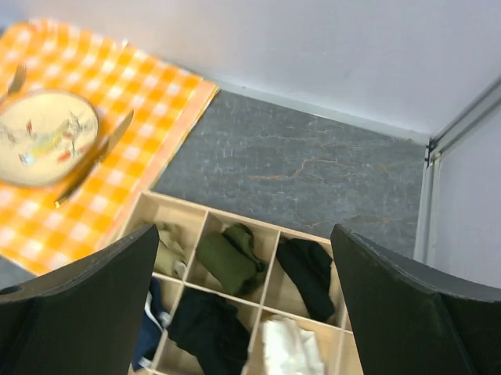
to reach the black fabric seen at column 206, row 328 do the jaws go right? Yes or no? No.
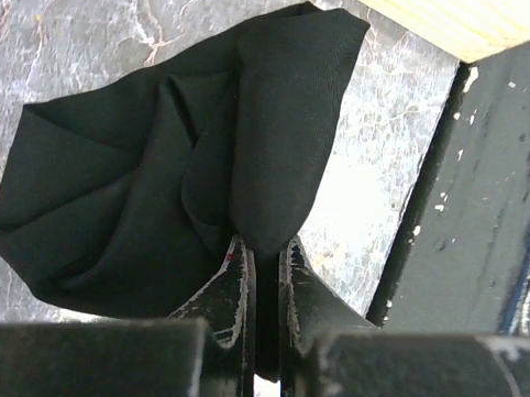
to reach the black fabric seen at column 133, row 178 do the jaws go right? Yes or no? No.
